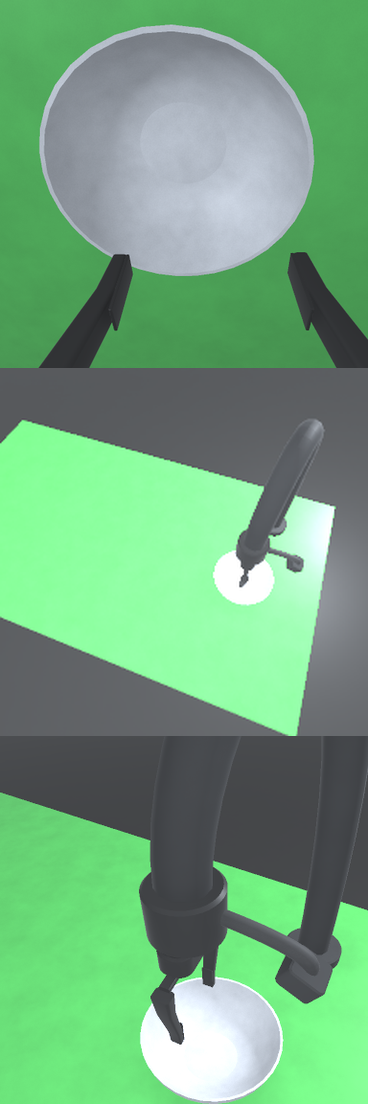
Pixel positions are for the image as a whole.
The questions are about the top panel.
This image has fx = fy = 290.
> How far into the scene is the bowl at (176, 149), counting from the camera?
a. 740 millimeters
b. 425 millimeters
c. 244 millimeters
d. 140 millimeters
c. 244 millimeters
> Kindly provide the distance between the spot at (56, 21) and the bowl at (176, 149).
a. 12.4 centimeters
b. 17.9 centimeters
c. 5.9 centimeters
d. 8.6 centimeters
a. 12.4 centimeters
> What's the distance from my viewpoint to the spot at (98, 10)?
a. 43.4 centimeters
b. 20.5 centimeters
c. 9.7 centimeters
b. 20.5 centimeters
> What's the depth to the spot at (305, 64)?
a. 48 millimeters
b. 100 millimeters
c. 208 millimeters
c. 208 millimeters
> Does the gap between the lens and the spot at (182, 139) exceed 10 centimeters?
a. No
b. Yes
b. Yes
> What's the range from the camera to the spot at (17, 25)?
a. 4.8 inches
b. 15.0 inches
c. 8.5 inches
c. 8.5 inches
